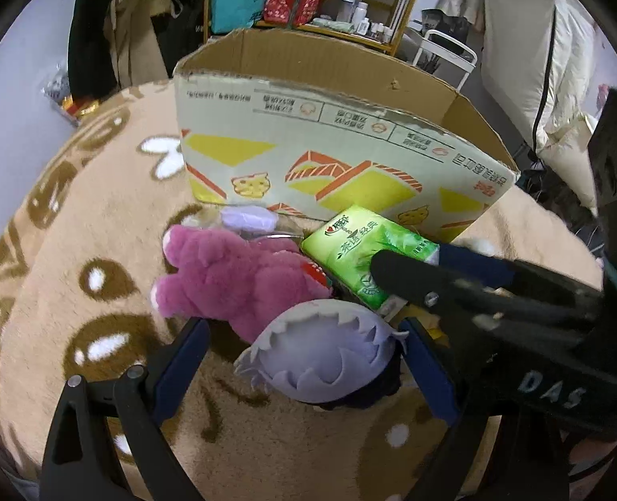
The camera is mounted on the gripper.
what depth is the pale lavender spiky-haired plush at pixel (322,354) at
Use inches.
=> 3.7 inches
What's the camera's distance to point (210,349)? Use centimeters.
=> 14.4 centimeters
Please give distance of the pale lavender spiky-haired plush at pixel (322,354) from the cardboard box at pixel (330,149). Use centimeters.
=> 11.0 centimeters
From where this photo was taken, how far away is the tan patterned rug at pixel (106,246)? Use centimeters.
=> 15.1 centimeters
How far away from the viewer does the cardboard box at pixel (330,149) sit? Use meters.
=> 0.136 meters
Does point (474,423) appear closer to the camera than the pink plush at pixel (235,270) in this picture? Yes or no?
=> yes
